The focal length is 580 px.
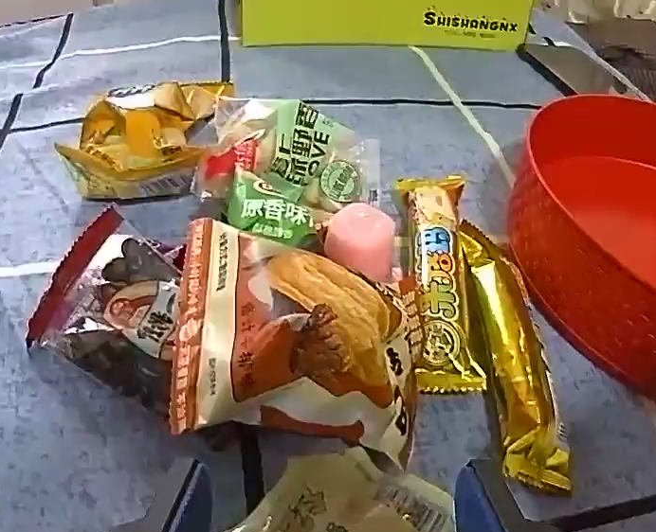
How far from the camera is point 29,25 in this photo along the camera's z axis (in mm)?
536

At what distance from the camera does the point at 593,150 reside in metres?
0.35

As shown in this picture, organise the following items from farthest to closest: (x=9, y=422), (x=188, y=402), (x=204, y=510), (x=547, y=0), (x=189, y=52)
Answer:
1. (x=547, y=0)
2. (x=189, y=52)
3. (x=9, y=422)
4. (x=188, y=402)
5. (x=204, y=510)

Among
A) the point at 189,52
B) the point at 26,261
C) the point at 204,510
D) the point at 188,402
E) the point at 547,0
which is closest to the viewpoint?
the point at 204,510

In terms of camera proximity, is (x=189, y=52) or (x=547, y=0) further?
(x=547, y=0)

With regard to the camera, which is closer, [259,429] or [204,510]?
[204,510]

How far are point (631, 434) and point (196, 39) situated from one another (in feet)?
1.53

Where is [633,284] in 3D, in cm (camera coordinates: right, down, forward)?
(11.7, 0.5, 20.3)

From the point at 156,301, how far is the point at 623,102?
0.30 metres

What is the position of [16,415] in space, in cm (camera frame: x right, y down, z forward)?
(-12.4, 5.7, 20.3)

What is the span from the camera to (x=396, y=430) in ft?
0.59

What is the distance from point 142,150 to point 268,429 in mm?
153

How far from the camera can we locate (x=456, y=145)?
364 millimetres

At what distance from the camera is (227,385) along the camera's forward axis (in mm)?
157

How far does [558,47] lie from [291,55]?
26.6cm

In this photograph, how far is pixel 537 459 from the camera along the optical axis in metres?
0.18

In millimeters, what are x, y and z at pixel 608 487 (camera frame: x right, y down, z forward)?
(107, 81, 191)

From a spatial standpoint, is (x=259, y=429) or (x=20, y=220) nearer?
(x=259, y=429)

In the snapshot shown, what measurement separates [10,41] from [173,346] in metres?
0.48

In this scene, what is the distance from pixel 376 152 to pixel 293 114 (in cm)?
6.1

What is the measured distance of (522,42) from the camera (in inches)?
20.23

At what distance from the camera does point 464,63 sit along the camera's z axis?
47.6cm

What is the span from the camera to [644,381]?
0.717ft
